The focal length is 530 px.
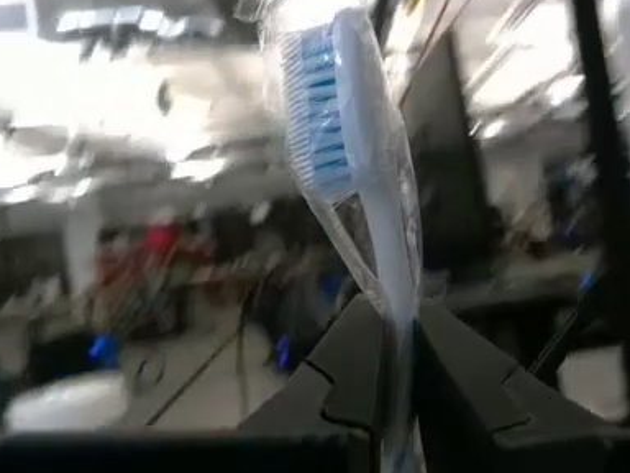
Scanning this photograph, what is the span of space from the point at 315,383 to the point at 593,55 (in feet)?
2.23

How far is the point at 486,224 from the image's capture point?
1.05 meters

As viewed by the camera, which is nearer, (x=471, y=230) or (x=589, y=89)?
(x=589, y=89)

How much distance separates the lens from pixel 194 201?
4.60m

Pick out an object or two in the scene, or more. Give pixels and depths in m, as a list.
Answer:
- blue-bristled toothbrush [328,123]: 0.086 m

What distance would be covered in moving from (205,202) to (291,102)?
461.8 cm

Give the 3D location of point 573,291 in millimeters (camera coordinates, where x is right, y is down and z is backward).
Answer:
(527, 112, -1051)

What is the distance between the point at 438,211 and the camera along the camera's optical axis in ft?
4.22

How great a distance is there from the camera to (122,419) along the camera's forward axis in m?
0.55

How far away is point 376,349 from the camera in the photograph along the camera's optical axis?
8.0cm

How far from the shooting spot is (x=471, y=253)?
1.16 m

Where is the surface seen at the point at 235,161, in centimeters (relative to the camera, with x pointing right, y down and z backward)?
(-67.6, -64.3, -461.1)

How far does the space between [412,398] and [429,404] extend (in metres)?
0.01

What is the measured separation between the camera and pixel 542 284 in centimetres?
106.2

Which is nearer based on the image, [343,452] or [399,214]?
[343,452]

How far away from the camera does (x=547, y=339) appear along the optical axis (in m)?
1.06

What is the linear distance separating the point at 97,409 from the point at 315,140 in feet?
1.71
